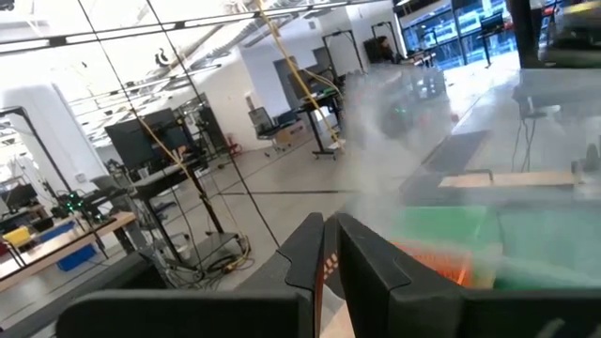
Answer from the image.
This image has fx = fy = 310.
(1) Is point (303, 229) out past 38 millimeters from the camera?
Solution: Yes.
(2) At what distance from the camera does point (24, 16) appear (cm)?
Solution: 324.4 centimeters.
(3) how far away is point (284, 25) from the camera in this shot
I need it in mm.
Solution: 5490 millimeters.
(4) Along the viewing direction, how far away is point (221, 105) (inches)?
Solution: 241.6 inches.
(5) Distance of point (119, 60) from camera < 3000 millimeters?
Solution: No.
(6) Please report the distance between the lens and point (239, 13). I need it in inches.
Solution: 188.2 inches.
